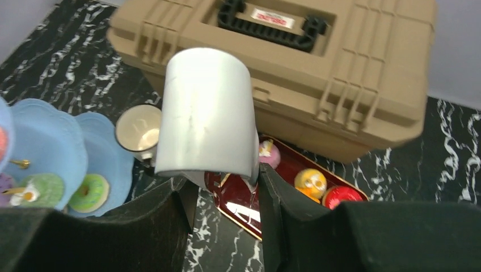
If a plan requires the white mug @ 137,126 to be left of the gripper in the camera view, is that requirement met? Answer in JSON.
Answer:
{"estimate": "yes"}
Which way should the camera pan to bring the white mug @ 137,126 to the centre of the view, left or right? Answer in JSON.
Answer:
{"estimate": "left"}
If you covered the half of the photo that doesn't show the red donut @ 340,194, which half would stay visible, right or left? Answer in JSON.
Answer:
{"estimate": "right"}
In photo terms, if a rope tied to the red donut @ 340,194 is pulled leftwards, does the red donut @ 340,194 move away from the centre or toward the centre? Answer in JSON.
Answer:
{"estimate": "toward the centre"}
